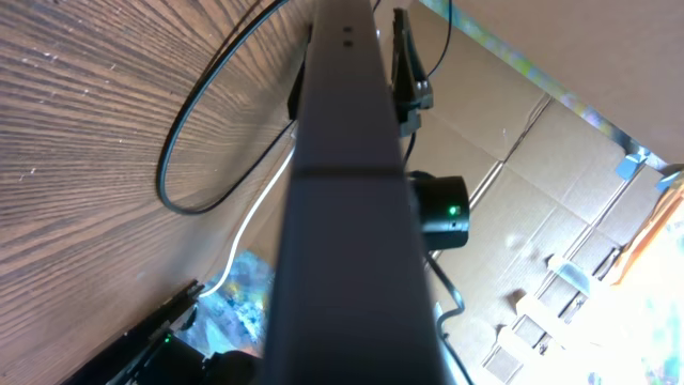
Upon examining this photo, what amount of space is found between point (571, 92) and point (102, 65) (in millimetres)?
995

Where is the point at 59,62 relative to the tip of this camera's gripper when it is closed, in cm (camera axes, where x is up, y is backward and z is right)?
(7.9, -2.3, -9.7)

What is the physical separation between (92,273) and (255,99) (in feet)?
0.595

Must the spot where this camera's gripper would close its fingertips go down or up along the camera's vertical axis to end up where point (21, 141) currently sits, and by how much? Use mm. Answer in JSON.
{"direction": "up", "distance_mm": 52}

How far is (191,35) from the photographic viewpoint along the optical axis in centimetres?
17.3

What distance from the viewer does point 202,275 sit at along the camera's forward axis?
587 millimetres

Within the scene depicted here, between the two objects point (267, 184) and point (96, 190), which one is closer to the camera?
point (96, 190)

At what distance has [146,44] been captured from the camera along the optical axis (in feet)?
0.492

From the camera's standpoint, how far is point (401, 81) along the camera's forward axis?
0.288 meters

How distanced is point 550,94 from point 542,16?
0.310 m

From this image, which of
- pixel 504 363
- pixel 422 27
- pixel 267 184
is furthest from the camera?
pixel 422 27

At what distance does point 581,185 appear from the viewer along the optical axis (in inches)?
37.20

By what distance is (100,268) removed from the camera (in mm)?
238

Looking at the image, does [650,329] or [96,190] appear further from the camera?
[650,329]

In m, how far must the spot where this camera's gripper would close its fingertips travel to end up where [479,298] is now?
1.021

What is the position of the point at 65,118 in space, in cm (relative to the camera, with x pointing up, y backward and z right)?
(2.9, -13.4, -10.9)

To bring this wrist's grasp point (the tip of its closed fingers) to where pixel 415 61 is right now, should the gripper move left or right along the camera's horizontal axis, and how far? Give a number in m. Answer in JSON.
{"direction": "right", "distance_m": 0.065}

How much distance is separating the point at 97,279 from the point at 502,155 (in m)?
0.937

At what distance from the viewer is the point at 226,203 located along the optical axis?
17.14 inches

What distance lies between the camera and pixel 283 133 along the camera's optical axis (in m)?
0.474

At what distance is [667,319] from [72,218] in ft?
4.510

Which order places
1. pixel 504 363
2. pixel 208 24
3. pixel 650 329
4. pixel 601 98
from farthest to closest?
pixel 650 329 > pixel 601 98 > pixel 208 24 > pixel 504 363

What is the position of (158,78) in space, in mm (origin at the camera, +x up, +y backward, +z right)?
(57, -171, -92)

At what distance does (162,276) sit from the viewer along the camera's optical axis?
38.1cm

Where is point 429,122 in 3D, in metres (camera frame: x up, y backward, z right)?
(0.189, -0.932, 0.230)

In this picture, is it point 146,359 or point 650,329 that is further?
point 650,329

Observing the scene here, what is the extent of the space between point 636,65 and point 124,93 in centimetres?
82.1
